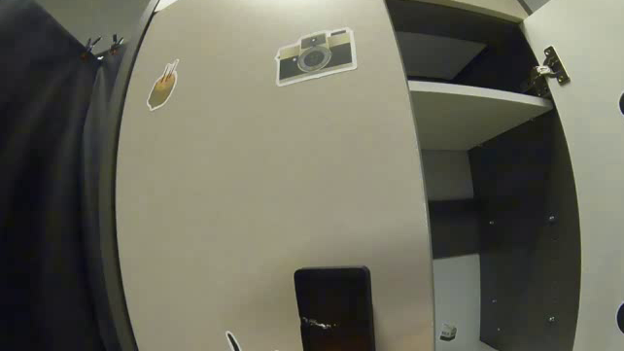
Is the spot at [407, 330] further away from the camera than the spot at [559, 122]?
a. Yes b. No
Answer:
b
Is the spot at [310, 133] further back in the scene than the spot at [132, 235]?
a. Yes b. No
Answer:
b
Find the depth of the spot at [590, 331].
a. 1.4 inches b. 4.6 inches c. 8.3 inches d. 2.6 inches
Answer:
c
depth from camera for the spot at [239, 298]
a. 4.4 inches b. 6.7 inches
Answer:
b
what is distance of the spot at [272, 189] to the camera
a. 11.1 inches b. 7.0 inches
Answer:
b
